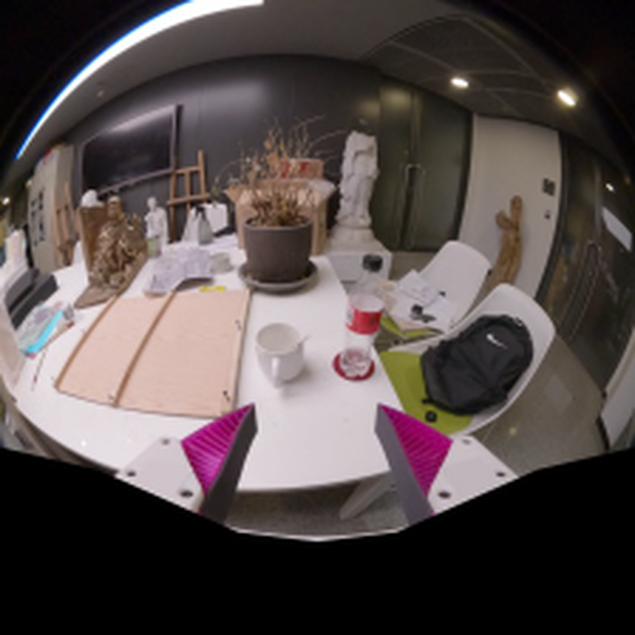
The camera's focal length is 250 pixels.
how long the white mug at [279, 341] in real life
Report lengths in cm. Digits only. 11.8
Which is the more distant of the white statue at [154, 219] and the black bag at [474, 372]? white statue
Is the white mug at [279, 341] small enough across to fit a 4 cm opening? Nope.
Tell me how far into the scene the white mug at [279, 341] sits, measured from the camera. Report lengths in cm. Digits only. 50.1
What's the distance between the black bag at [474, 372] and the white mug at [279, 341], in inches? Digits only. 26.6
